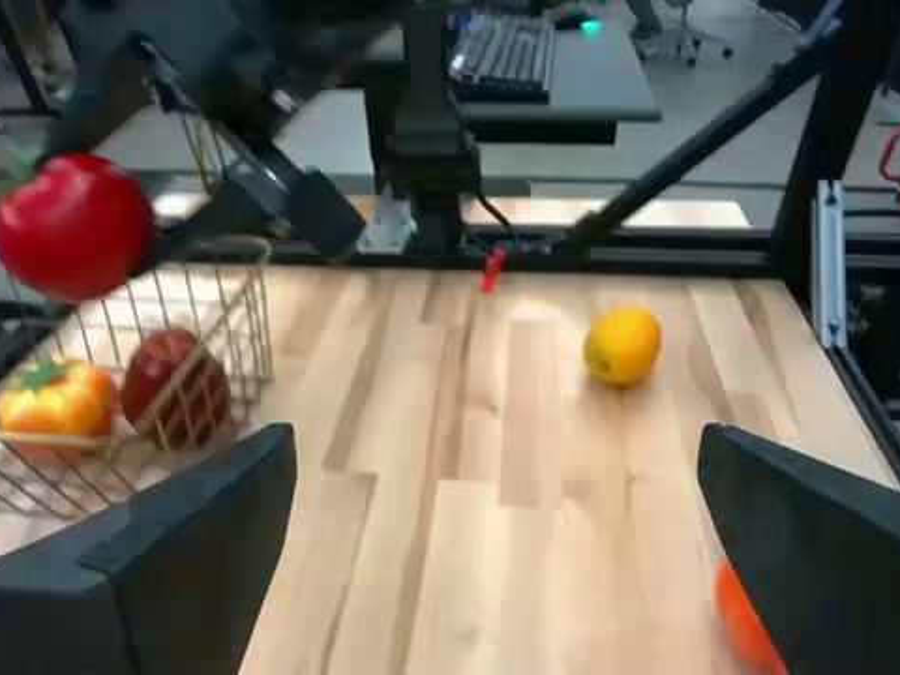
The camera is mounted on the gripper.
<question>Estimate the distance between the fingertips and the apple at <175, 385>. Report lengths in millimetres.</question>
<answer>302 millimeters</answer>
